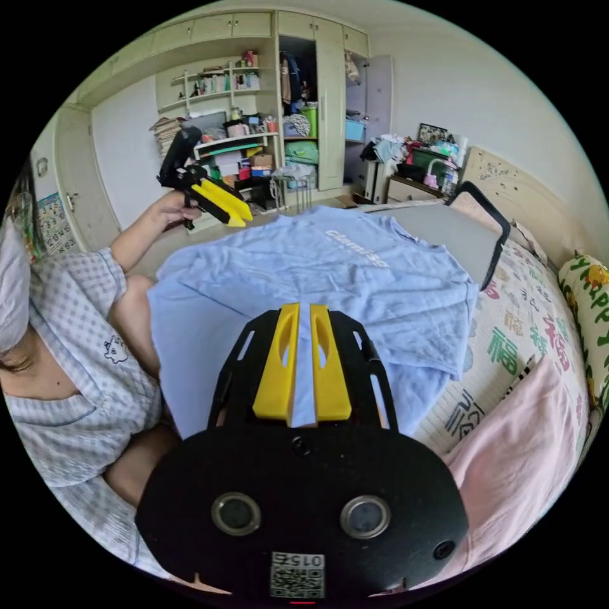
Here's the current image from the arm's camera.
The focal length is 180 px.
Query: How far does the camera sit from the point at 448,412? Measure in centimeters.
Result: Roughly 17 cm
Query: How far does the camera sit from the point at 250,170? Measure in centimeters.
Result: Roughly 171 cm
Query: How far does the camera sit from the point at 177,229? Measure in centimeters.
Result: Roughly 199 cm
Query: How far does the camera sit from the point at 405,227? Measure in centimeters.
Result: Roughly 52 cm
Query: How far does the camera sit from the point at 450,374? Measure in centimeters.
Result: Roughly 18 cm
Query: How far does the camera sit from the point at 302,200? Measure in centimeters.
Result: Roughly 200 cm
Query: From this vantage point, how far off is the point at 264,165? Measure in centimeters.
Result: Roughly 157 cm
